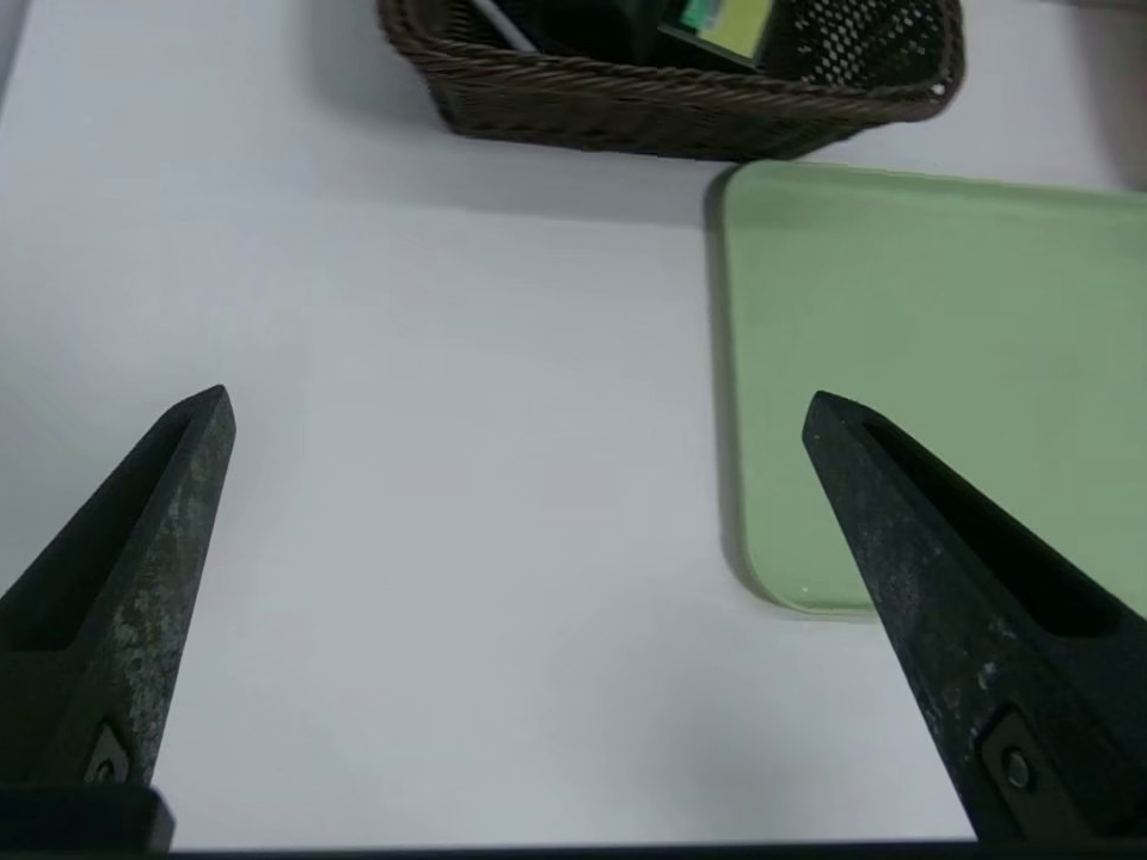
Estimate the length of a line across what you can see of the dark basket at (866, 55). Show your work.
Real span ≈ 27.0 cm
Opposite edges: (425, 80), (962, 80)
Apparent span = 962 - 425 = 537 px
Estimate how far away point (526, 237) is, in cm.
44.9
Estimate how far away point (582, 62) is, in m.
0.363
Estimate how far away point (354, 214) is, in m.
0.446
